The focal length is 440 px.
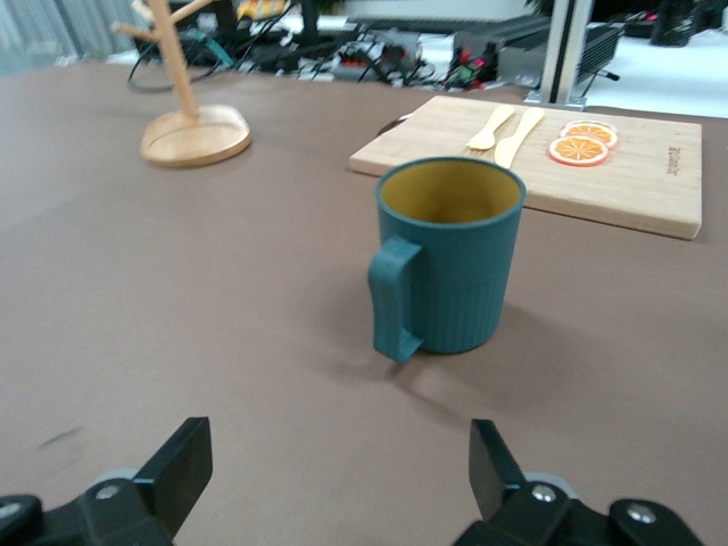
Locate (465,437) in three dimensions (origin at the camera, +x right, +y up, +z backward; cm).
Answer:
(5.1, -8.4, -23.1)

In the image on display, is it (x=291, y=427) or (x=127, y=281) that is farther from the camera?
(x=127, y=281)

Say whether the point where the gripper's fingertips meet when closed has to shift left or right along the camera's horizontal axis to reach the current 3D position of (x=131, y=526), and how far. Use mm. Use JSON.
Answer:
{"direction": "left", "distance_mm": 38}

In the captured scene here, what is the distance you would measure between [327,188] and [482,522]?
408 mm

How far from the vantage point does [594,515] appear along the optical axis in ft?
0.339

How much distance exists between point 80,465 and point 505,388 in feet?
0.769

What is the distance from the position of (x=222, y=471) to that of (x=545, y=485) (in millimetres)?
172

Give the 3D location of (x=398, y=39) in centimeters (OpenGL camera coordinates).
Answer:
(5.9, 45.4, -83.3)

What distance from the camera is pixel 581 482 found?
208 mm

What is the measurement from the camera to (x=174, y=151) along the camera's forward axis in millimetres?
546

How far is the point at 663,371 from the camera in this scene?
0.256m

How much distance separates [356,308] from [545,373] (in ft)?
0.427

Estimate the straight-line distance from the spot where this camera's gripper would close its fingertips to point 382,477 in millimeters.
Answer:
65

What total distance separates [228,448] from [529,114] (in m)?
0.505

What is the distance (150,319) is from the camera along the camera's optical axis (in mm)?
318

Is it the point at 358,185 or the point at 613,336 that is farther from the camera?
the point at 358,185

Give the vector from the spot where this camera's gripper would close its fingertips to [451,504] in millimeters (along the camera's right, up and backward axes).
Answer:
(49, -43, -40)

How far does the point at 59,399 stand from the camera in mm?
264

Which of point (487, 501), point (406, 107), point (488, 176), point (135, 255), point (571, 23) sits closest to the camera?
point (487, 501)

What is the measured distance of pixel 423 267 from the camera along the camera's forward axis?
9.22 inches

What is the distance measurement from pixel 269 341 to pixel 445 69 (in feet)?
2.423

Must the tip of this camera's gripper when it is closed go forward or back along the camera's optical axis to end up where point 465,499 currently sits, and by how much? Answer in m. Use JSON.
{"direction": "forward", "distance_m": 0.041}

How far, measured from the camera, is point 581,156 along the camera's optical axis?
0.442 metres

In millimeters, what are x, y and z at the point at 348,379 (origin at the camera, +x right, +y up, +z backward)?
(-11, -61, -265)

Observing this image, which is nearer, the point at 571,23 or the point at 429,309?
the point at 429,309

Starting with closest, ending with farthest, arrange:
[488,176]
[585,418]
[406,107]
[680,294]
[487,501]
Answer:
[487,501] < [585,418] < [488,176] < [680,294] < [406,107]

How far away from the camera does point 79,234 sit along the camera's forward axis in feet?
1.374
